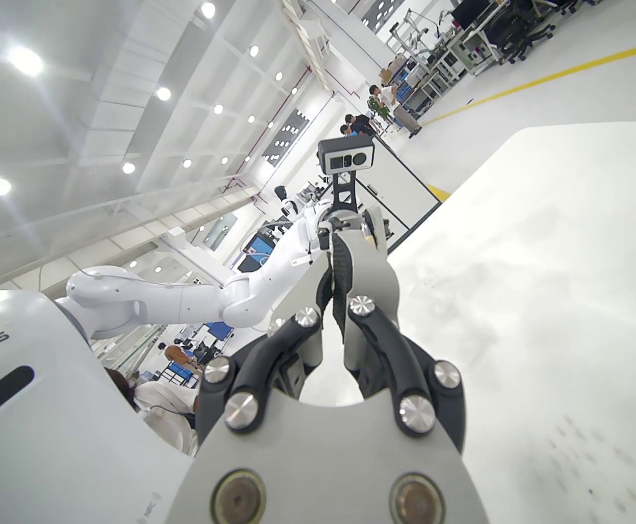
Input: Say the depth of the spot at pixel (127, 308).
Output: about 0.48 m
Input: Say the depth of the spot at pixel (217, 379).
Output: about 0.07 m
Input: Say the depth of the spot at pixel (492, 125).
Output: about 2.36 m
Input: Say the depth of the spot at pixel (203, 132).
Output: about 4.49 m
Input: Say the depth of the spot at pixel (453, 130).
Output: about 3.31 m
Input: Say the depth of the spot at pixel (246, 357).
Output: about 0.07 m
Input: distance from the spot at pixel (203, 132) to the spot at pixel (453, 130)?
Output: about 4.34 m
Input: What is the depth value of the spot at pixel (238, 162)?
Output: about 5.96 m
